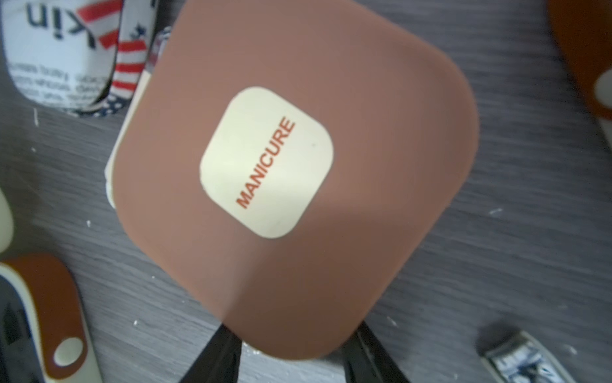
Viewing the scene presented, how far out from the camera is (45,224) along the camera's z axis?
12.4 centimetres

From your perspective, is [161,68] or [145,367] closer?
[161,68]

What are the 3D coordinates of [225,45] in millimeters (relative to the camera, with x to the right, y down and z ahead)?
(-25, -43, 69)

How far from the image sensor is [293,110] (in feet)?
0.219

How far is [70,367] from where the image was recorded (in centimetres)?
10.4

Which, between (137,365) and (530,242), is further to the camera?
(137,365)

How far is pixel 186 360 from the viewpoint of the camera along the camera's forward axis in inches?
4.41

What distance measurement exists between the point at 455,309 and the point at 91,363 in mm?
177

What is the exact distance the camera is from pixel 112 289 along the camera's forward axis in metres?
0.118

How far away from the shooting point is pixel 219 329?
0.255 feet

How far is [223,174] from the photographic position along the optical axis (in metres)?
0.072

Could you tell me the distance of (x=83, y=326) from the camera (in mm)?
114

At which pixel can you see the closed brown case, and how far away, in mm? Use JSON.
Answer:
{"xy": [299, 164], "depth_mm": 67}

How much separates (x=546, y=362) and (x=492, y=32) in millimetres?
112

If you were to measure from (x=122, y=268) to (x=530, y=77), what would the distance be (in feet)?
0.648

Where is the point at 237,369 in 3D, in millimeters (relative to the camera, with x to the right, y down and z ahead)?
(-26, 64, 85)

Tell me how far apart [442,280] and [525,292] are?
28mm

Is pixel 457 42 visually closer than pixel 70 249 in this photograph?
Yes
